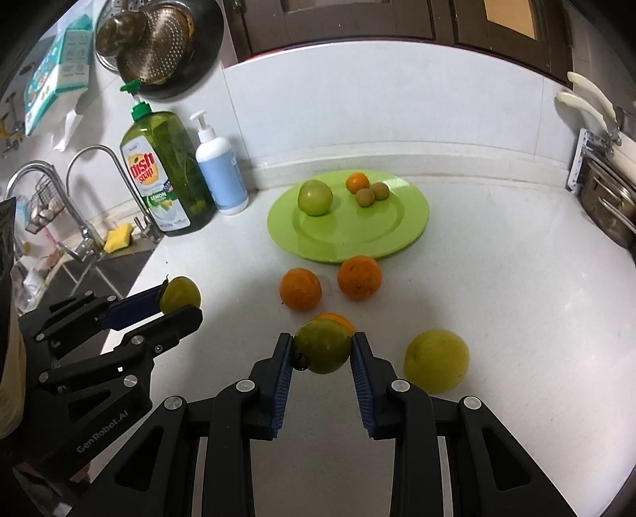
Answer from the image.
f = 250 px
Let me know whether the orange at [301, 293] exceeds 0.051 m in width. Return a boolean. False
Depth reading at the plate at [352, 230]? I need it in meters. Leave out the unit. 0.309
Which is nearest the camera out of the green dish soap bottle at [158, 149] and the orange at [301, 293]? orange
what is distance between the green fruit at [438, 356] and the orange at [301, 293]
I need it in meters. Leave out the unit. 0.129
